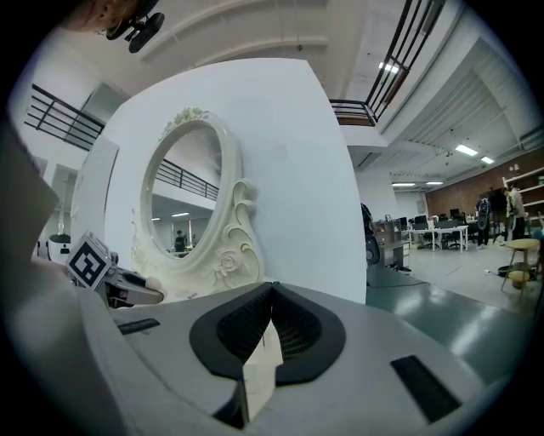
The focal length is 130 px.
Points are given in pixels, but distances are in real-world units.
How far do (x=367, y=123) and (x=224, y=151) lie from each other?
10.774 ft

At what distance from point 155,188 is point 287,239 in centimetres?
65.6

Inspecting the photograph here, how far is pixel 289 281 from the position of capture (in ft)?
1.159

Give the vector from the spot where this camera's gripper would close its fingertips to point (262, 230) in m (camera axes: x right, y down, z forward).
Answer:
(-0.023, -0.015, 0.279)

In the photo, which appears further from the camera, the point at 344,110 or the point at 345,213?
the point at 344,110

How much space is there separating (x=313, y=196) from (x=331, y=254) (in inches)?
7.18

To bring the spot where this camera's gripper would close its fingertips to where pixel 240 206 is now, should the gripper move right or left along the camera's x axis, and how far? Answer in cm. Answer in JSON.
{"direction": "left", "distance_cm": 7.8}

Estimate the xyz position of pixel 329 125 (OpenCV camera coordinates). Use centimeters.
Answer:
(21.8, -35.0, 40.4)

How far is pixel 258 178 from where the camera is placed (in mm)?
408

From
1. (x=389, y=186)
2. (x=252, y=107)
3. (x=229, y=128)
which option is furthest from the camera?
(x=389, y=186)

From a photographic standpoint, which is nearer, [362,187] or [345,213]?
[345,213]

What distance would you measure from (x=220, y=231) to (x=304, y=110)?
55.3 cm

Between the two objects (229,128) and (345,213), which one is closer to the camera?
(345,213)

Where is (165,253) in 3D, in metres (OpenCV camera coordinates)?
(-0.425, 0.142, 0.415)

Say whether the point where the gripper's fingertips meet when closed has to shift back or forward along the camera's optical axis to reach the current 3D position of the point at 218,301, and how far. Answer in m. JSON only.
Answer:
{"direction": "back", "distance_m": 0.035}

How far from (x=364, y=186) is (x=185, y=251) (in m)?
3.898

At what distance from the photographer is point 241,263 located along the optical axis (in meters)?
0.325

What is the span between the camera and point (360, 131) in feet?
5.994

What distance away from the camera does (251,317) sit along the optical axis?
7.3cm

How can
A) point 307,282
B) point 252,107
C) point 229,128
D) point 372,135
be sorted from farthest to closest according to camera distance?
point 372,135 → point 252,107 → point 229,128 → point 307,282

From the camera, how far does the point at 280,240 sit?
1.228ft

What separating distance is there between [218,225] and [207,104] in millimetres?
648

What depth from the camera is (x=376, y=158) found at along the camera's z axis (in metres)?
2.252

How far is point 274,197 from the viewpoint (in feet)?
1.291

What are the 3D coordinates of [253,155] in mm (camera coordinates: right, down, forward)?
(-64, -218, 421)

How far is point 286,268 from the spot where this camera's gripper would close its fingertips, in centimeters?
27.6

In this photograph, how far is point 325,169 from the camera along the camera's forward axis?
385 mm
